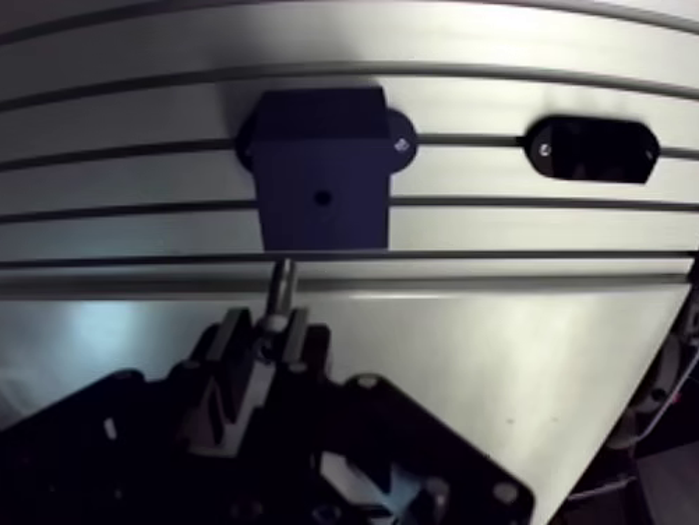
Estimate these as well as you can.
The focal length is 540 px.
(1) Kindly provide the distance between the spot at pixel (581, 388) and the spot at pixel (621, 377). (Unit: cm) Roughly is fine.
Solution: 5 centimetres
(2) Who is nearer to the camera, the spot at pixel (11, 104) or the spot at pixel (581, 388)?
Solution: The spot at pixel (11, 104)
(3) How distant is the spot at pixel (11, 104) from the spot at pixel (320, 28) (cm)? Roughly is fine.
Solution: 23 centimetres
